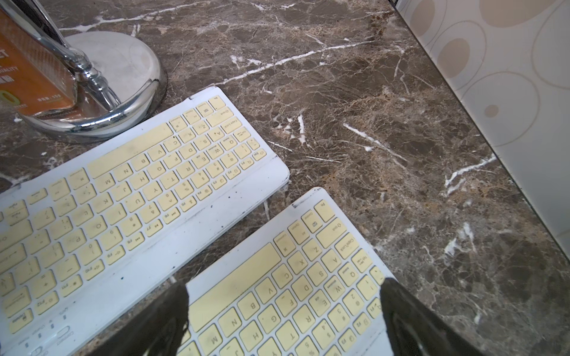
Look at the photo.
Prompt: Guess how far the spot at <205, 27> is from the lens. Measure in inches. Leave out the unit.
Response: 11.8

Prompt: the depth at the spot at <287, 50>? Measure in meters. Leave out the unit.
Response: 0.293

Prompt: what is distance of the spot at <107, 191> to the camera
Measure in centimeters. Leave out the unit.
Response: 18.6

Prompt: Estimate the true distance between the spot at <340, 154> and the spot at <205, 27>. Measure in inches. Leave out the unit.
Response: 10.6

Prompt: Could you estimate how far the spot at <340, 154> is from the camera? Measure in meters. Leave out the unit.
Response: 0.229

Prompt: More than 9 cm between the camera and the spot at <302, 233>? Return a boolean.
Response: True

